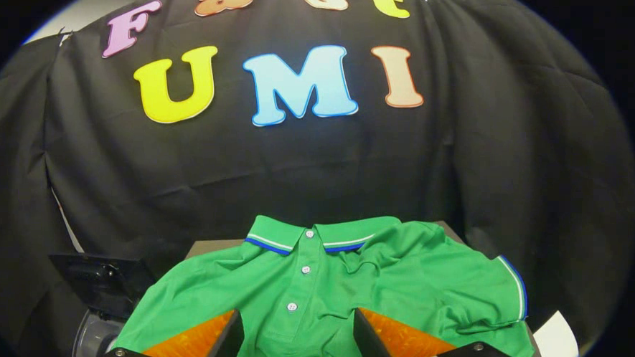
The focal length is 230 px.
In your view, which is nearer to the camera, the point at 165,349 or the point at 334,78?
the point at 165,349

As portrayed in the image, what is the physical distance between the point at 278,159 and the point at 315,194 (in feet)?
0.633

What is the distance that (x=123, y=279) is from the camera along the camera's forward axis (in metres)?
0.271

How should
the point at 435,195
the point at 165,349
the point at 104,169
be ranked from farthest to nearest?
the point at 435,195
the point at 104,169
the point at 165,349

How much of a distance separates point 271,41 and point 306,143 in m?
0.456

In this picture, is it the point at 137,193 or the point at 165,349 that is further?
the point at 137,193

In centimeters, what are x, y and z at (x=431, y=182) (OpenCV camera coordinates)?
(46.5, 0.2, 88.4)

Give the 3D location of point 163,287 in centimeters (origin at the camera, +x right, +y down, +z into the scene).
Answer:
(-16.0, 12.4, 18.0)

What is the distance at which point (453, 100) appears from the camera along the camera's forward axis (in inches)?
30.70

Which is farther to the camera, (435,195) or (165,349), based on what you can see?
(435,195)

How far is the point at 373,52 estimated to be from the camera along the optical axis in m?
0.729

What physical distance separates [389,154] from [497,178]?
41.6cm

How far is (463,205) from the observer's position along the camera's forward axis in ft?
2.648

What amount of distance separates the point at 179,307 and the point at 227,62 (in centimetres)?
82.9

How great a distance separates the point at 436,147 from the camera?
849 mm

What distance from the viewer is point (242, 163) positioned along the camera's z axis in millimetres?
782

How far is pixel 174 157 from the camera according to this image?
72.6 cm

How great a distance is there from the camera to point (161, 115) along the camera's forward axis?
2.234ft

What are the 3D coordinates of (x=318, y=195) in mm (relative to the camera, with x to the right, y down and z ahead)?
(3, 68, 833)

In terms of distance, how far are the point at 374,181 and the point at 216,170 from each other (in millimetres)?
564

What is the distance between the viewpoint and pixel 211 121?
2.415ft

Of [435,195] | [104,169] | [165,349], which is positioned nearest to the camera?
[165,349]

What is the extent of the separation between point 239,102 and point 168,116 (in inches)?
10.27
